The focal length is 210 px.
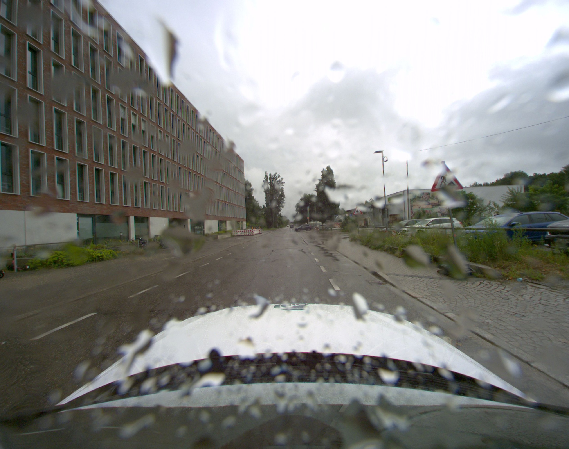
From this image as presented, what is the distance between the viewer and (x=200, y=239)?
26.2m

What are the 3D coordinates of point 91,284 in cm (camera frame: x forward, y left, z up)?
(669, 619, -191)

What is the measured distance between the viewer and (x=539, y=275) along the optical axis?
4.82 meters

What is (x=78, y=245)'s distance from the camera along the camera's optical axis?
1551 cm

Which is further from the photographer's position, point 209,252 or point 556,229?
point 209,252

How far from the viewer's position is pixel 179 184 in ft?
96.9

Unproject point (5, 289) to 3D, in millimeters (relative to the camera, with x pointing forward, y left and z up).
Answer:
(6274, 8341, -1924)

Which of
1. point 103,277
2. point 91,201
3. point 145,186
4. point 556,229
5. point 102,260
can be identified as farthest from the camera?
point 145,186

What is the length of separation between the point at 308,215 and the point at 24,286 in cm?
6371

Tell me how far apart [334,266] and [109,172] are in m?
21.5

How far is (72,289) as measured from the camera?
6.22 m

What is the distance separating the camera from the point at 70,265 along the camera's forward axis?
10218 millimetres

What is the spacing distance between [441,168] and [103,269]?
43.2ft

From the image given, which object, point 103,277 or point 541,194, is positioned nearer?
point 103,277

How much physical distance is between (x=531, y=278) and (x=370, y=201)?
12.9 m

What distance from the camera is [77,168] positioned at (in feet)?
52.8

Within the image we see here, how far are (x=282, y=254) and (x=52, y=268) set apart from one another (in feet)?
35.3

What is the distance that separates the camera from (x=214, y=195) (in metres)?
41.6

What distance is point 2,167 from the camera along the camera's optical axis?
12.1 meters

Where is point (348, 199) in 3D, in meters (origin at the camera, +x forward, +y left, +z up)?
(17.76, -4.98, 1.96)

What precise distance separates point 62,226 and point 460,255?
2295 centimetres

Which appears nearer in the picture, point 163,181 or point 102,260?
point 102,260

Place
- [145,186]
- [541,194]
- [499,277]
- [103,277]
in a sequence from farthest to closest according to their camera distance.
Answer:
[541,194]
[145,186]
[103,277]
[499,277]
